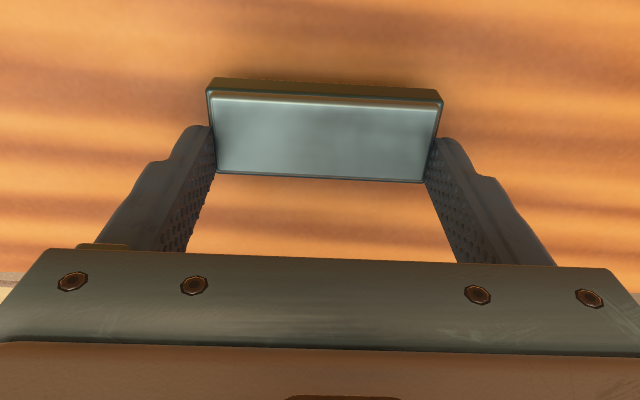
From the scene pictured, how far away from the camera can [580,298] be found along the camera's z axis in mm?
73

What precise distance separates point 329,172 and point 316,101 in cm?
3.0

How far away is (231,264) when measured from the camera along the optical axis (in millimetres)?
76

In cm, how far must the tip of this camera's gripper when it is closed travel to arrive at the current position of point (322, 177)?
1.2

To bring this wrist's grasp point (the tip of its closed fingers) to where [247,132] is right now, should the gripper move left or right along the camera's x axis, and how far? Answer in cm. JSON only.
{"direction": "left", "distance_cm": 2.8}

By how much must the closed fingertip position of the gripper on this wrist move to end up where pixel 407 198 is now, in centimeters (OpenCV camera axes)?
(4.5, 1.8, 5.0)

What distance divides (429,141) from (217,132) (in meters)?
0.081

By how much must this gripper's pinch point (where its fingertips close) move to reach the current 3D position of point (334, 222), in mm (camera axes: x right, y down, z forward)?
(7, 31, 58)

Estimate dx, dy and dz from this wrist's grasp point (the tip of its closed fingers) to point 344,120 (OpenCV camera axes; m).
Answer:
(0.008, -0.011, -0.013)

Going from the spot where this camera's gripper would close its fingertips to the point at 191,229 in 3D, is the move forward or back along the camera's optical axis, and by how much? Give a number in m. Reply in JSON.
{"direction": "back", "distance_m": 0.034}

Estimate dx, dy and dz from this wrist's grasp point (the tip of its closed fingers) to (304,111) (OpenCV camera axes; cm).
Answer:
(-0.7, -1.4, -1.5)

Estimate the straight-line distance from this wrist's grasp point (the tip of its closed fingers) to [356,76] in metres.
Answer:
0.040

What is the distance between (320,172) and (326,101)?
0.097 ft

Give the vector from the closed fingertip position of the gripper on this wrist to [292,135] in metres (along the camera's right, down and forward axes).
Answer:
(-0.011, -0.006, -0.009)

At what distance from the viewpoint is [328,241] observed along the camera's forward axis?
22.8 cm

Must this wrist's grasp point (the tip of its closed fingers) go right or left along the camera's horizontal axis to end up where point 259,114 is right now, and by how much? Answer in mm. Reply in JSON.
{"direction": "left", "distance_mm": 23}

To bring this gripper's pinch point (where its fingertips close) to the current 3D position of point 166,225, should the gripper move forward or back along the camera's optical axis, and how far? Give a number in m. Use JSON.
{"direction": "back", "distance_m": 0.055}

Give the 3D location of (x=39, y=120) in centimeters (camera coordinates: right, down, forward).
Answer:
(-12.7, -3.6, 18.4)

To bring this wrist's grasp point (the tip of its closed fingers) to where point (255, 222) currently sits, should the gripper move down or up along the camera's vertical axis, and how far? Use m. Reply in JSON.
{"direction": "down", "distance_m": 0.031}

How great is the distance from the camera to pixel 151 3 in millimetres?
157
